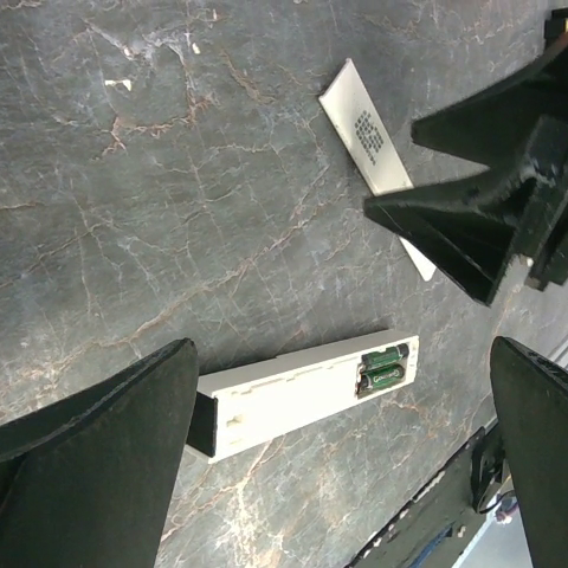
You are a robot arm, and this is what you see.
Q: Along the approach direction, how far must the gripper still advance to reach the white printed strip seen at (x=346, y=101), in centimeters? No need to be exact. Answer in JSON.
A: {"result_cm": 15}
